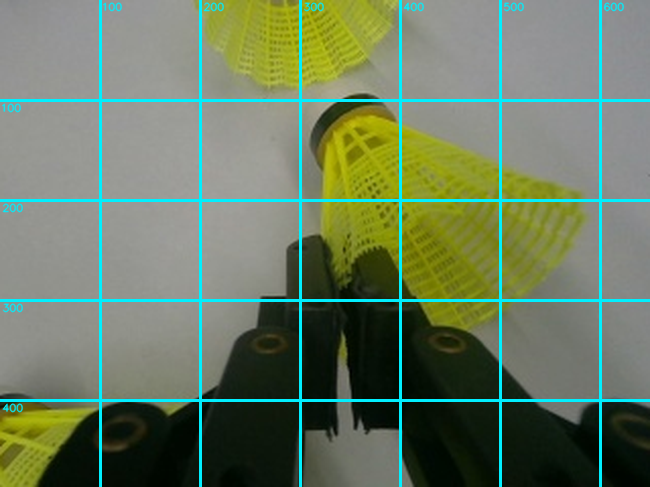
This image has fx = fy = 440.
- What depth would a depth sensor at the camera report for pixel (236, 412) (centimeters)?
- Approximately 5 centimetres.
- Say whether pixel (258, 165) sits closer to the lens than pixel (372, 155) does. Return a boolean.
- false
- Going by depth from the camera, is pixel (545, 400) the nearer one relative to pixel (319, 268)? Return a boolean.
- false
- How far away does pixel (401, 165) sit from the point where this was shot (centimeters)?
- That's 11 centimetres.
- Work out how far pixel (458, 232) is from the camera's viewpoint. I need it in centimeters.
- Somewhere near 12 centimetres.
